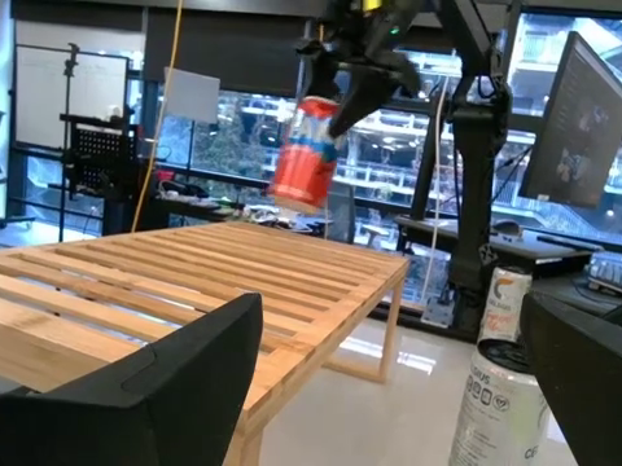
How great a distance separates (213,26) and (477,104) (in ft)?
11.411

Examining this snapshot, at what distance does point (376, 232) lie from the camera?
339.0 centimetres

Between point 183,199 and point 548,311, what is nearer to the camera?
point 548,311

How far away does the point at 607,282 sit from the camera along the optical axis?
3.263 ft

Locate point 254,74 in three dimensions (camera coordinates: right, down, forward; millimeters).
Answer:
(-453, -1301, 3504)

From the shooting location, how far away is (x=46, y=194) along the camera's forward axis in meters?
4.274

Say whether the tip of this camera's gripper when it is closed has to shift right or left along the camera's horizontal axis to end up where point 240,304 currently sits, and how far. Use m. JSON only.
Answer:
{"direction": "left", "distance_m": 0.037}

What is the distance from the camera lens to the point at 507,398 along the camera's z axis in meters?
0.262

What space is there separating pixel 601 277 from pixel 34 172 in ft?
15.689

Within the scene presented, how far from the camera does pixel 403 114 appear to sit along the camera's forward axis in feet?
10.657

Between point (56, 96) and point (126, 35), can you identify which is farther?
point (56, 96)

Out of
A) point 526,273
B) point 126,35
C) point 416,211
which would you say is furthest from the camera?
point 126,35

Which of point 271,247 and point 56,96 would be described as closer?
point 271,247

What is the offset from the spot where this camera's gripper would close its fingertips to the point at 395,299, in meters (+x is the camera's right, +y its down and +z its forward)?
(0.088, 0.064, 0.416)

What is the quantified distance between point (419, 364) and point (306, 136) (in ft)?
1.221

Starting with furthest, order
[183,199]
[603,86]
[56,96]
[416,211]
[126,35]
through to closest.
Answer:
[56,96] > [126,35] > [183,199] > [416,211] > [603,86]

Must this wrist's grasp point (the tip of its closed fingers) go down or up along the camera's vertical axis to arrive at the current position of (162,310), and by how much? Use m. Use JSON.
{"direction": "down", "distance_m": 0.024}

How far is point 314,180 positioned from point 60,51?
4.444 metres

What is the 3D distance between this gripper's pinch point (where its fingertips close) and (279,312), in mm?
173

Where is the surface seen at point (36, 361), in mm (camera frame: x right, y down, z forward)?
(-123, 58, 200)

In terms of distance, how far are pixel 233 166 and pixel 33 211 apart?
2198 mm

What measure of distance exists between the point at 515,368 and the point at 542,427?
4.8 centimetres

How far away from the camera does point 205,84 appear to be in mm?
3215

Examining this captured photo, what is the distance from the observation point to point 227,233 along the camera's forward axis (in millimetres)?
497

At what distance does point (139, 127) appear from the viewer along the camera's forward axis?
2.501m

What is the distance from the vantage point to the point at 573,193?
107.5cm

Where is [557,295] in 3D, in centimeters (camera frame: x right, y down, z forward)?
(57.1, 14.6, 91.5)
